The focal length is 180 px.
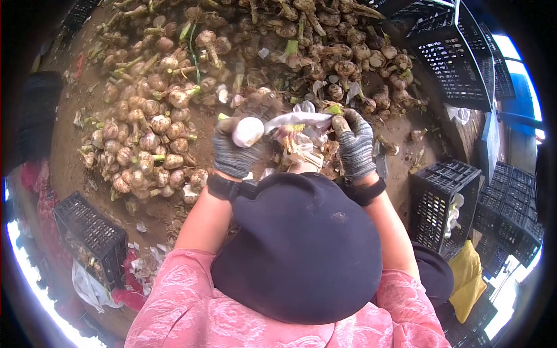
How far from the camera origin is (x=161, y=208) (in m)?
0.53

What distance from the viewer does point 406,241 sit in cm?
24.4

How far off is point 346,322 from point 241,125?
0.29 meters

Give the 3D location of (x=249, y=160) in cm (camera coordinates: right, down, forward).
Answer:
(-4.8, -4.0, 30.7)

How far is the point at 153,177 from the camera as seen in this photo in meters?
0.41

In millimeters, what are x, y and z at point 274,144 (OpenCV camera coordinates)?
(-8, -108, 490)

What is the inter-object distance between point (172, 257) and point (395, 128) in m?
0.73

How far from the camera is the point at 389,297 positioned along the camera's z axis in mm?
199

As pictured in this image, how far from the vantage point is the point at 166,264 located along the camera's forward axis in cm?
23.7

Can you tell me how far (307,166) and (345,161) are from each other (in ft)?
0.69

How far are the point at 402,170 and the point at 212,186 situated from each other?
26.16 inches

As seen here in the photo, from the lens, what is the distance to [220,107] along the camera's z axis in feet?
1.47

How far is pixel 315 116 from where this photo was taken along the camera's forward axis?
27.1cm

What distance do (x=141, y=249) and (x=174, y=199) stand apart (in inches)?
13.90

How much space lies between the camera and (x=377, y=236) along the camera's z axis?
4.50 inches

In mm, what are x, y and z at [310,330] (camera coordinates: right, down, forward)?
(30, 132, 118)

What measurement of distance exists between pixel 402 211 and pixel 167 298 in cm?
87.0

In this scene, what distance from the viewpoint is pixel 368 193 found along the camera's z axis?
26.2 cm
